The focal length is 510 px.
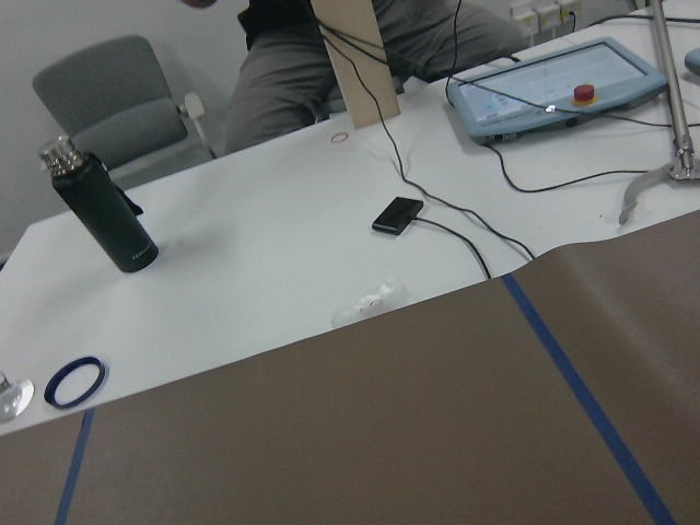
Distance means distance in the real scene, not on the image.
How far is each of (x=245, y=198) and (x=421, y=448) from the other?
0.57 meters

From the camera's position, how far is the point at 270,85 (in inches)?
41.42

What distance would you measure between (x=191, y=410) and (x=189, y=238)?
1.215 feet

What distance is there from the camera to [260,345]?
535 mm

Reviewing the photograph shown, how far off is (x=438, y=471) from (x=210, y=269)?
45.2 cm

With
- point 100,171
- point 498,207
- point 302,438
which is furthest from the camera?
point 100,171

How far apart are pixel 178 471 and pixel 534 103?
0.64 meters

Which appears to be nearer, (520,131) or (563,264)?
(563,264)

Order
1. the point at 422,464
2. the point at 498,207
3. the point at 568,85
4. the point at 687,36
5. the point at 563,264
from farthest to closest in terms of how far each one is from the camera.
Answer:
1. the point at 687,36
2. the point at 568,85
3. the point at 498,207
4. the point at 563,264
5. the point at 422,464

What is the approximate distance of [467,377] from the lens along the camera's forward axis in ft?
1.33

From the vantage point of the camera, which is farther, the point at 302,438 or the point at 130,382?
the point at 130,382

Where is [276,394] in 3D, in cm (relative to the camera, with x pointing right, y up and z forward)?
(-6.6, -11.7, 45.6)

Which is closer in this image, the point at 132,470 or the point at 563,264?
the point at 132,470

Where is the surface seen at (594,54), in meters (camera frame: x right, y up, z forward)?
(0.373, 0.321, 0.772)

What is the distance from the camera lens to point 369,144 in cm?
85.0

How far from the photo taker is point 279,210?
77.0 centimetres

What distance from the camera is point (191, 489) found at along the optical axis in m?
0.40

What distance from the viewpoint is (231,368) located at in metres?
0.51

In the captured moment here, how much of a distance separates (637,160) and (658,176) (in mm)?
45

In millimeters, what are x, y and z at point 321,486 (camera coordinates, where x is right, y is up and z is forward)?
(-21, -162, 370)

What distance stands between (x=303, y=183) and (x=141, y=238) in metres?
0.26

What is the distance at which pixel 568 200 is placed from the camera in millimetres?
572

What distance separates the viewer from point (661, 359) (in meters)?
0.36
